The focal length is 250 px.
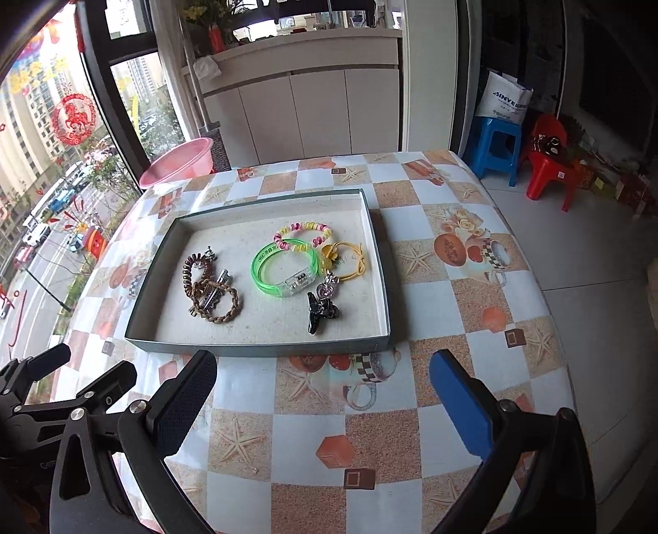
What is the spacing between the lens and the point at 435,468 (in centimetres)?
15.4

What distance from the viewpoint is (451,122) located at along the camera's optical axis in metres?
1.03

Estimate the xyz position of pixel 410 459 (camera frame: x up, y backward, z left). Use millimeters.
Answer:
(-150, -163, -74)

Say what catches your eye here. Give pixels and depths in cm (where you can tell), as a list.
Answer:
- shallow grey-green tray (255, 349): 21.5 cm
- red chair (551, 169)
- pink basin (179, 162)
- blue stool (496, 148): 118.6 cm
- yellow cord tie (348, 259)
- pink charm (327, 288): 26.3 cm

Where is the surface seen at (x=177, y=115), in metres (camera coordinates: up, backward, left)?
(0.983, -1.080, 0.858)

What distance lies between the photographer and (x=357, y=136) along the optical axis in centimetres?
129.3

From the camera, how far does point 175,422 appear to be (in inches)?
2.66

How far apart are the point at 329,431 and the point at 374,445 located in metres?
0.04

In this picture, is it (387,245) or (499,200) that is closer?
(387,245)

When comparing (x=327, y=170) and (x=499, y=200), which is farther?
(x=499, y=200)

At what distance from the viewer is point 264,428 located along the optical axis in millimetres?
194

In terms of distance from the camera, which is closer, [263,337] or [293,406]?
[293,406]

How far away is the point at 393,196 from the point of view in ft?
1.17

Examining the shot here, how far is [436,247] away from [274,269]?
20.1 cm

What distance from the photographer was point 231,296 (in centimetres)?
28.0

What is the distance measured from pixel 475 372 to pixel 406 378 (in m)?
0.07

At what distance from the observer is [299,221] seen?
343 mm

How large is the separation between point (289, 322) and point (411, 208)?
0.23 m
